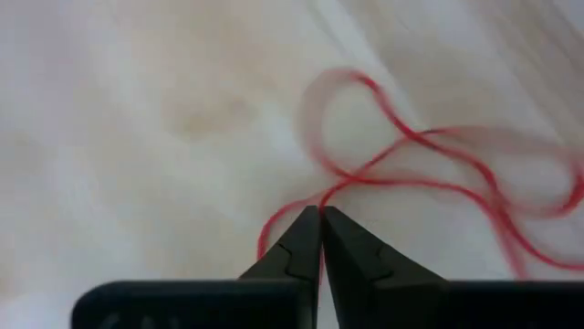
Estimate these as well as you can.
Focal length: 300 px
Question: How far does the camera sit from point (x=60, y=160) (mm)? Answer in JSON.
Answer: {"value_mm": 121}

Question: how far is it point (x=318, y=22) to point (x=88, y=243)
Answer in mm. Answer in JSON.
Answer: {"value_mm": 132}

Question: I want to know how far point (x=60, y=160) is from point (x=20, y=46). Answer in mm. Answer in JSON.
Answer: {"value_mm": 53}

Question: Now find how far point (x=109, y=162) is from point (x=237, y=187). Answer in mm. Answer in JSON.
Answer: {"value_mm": 54}

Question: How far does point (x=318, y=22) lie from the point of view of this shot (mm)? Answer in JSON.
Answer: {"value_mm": 126}

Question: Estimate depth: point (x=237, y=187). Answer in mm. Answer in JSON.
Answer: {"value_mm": 120}

